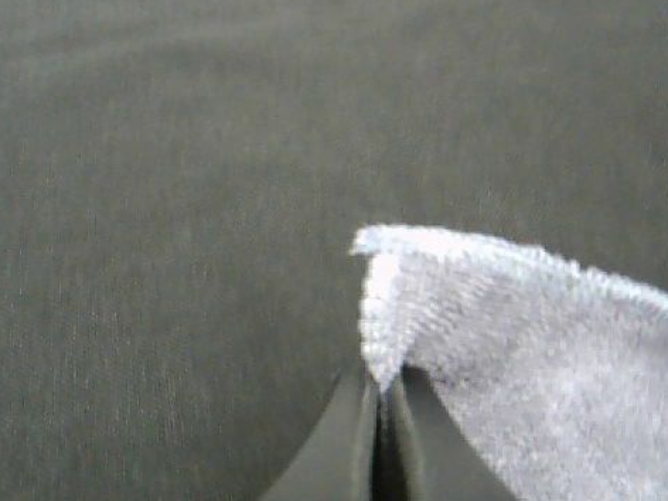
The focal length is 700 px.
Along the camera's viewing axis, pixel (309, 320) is 25.2 cm out.
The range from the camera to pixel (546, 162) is 30.3 cm.
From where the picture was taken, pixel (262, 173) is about 31.1 cm away.
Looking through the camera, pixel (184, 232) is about 28.7 cm away.
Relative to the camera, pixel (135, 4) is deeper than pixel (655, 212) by 15.6 cm.
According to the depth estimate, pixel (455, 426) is 9.5 cm from the camera.
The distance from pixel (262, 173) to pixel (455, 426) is 22.8 cm.
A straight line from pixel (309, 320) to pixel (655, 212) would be 14.8 cm long.
